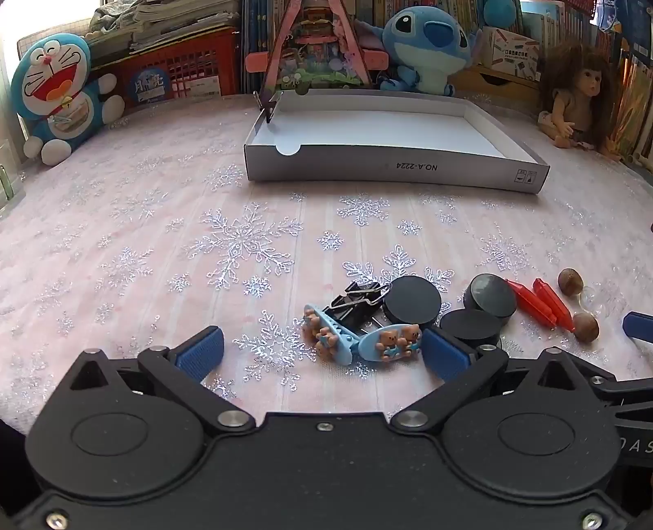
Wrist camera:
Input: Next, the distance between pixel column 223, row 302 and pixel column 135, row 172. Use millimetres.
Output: 236 millimetres
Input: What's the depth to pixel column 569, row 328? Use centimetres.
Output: 14.6 centimetres
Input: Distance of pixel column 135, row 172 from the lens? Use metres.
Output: 0.294 metres
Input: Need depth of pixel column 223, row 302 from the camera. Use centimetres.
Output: 17.1 centimetres
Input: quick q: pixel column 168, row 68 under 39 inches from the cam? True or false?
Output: true
